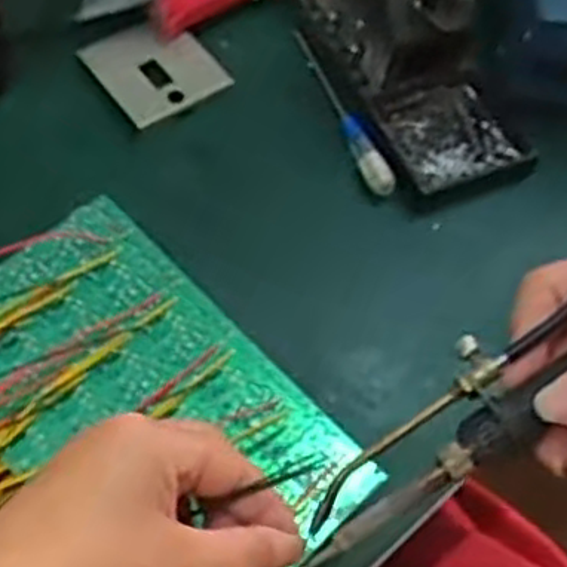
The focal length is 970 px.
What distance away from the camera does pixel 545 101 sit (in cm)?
55.4

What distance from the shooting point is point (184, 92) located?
544mm

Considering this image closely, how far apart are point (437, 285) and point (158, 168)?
0.177 m

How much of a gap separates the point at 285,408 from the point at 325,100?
23.1cm

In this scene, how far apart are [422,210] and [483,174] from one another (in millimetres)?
38

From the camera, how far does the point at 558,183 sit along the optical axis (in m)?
0.594

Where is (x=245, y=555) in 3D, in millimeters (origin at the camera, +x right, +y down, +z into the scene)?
(-12, 84, 294)

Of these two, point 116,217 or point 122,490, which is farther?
point 116,217

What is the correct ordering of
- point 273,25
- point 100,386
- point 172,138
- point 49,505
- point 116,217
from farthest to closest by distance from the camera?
point 273,25 → point 172,138 → point 116,217 → point 100,386 → point 49,505

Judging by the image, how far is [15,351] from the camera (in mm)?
395

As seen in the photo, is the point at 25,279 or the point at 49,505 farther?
the point at 25,279

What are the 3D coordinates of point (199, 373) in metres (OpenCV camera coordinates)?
(-0.035, 0.037, 0.397)

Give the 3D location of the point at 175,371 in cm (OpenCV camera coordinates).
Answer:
(-4.5, 3.7, 40.0)

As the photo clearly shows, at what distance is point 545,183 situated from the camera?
1.945 ft

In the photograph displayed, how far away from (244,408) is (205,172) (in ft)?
0.585

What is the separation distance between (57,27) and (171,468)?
13.67 inches

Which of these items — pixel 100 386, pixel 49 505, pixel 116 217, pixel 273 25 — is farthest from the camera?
pixel 273 25

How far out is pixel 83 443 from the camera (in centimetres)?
28.9

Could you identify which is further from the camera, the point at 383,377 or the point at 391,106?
the point at 391,106

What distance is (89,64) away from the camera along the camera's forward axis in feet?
1.805

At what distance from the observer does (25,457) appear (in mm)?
373

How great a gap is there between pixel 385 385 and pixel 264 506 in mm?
156

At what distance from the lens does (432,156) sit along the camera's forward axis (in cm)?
53.8
